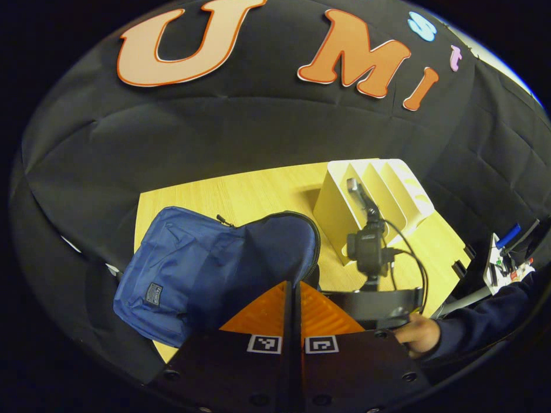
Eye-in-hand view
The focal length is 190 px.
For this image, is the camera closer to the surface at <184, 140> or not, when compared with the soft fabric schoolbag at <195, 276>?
No

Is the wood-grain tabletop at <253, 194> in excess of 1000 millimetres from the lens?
No

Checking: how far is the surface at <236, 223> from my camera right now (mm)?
Approx. 531 millimetres

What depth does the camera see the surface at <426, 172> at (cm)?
Approx. 88.6 centimetres

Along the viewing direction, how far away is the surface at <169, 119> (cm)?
Approx. 37.6 centimetres

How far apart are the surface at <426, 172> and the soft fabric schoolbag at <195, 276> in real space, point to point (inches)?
Approx. 51.2 inches

